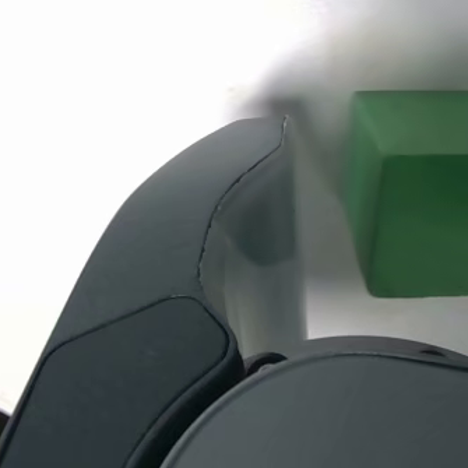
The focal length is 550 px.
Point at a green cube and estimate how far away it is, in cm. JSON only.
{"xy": [450, 192], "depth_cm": 12.0}
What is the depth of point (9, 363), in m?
0.19
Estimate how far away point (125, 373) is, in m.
0.07
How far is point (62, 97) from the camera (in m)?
0.15
